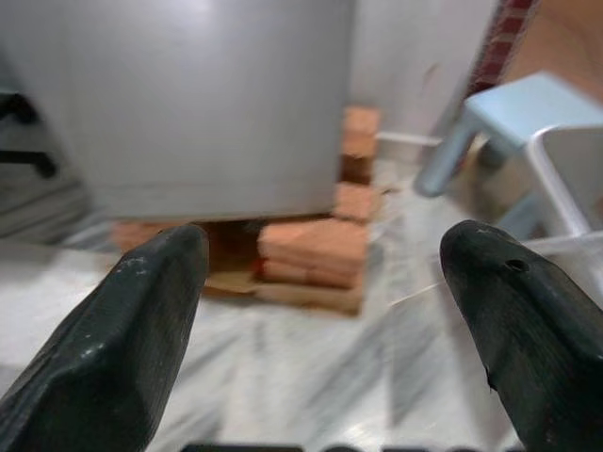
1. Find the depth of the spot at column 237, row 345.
Measured from the camera, the spot at column 237, row 345 is 826 mm away.
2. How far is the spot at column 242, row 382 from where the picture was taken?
The spot at column 242, row 382 appears at a camera distance of 780 mm.
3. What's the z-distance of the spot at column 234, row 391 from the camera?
The image puts the spot at column 234, row 391 at a depth of 771 mm.
